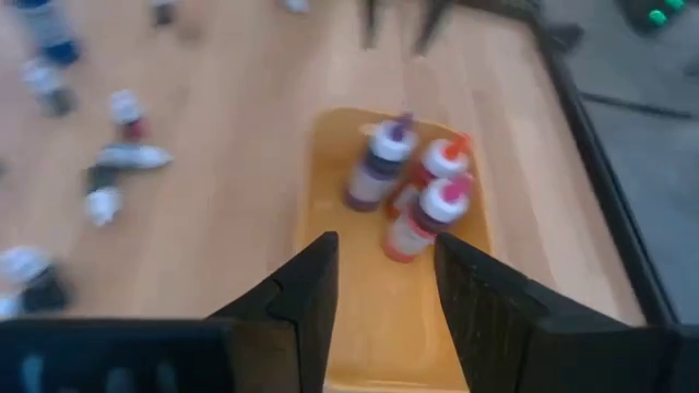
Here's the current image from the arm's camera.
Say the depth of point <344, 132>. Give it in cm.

29.4cm.

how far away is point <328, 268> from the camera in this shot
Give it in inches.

3.3in.

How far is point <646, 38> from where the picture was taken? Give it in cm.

278.4cm.

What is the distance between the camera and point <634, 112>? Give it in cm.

224.6cm.

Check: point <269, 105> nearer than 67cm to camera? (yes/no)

Yes.

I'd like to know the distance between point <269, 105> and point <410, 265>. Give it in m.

0.211m.

